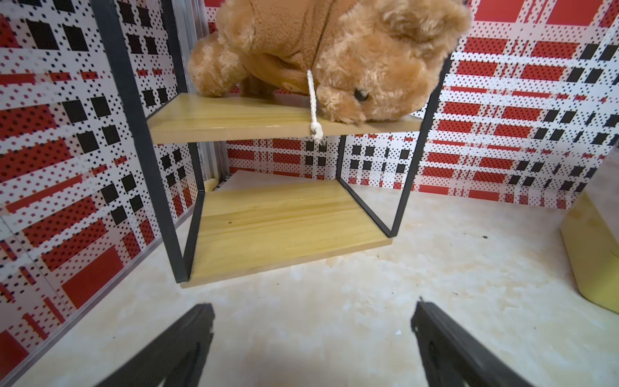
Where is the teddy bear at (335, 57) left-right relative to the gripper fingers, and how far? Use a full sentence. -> Lining my fingers up with the teddy bear at (335, 57) takes a sideways move of 2 cm right.
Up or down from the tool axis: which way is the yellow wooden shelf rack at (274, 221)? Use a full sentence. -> For pointing at the yellow wooden shelf rack at (274, 221), the required vertical shift in the gripper frame is down.
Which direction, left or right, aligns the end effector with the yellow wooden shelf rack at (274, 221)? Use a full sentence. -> With respect to the fingers, the yellow wooden shelf rack at (274, 221) is located on the left.
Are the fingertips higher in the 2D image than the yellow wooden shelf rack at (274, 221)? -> No.
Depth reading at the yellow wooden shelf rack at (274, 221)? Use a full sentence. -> Relative to the camera, the yellow wooden shelf rack at (274, 221) sits at a depth of 35 cm.
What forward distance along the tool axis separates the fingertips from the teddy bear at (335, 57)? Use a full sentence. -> The forward distance from the fingertips along the approach axis to the teddy bear at (335, 57) is 16 cm.
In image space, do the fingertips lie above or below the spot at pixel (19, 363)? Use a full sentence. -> In the image, the fingertips are above the spot at pixel (19, 363).
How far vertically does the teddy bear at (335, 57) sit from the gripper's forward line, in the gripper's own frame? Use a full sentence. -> The gripper-frame vertical offset from the gripper line to the teddy bear at (335, 57) comes out to 10 cm up.
